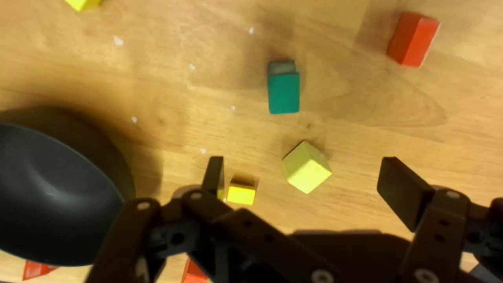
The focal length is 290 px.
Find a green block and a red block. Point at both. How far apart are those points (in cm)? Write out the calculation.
Green block: at (283, 79), depth ≈ 22.0 cm
Red block: at (416, 30), depth ≈ 20.3 cm
Offset in the image plane ≈ 9.7 cm
Depth offset = 22.0 − 20.3 = 1.7 cm
Straight-line distance = √(offset in the image plane² + depth offset²) = √(9.7² + 1.7²) = 9.8 cm
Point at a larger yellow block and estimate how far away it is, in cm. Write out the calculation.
Position in the image: (304, 164)
Opposite edges: (288, 182), (322, 153)
Size in the image = √((322 − 288)² + (182 − 153)²) = 45 px
Physical size ≈ 4.5 cm
Distance from the camera = focal length × physical size ÷ size in the image = 290 × 4.5 ÷ 45 = 29.0 cm
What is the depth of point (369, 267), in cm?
8.1
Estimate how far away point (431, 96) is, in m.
0.258
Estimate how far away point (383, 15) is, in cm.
22.3
